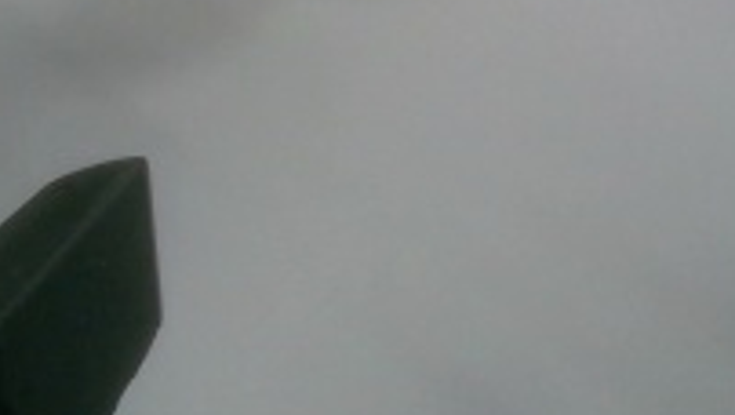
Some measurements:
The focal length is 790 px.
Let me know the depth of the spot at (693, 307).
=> 21.2 cm
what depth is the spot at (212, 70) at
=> 31.9 cm
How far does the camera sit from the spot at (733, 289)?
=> 21.3 cm
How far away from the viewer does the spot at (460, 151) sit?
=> 26.6 cm
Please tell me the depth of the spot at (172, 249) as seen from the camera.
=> 25.8 cm
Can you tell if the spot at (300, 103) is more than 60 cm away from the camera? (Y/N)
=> N
